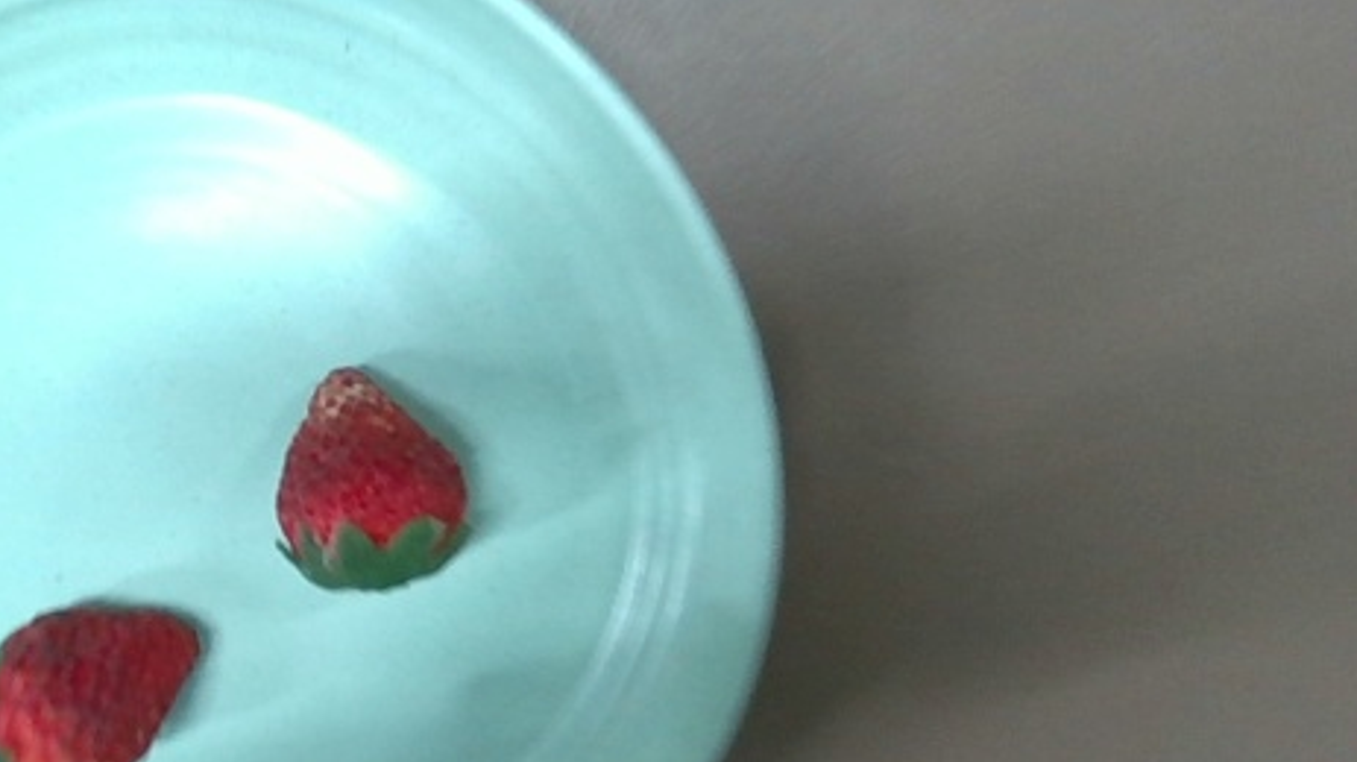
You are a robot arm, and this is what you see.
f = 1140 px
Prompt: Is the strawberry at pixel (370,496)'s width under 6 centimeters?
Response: yes

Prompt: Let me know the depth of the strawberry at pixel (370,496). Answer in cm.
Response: approx. 17.4 centimeters

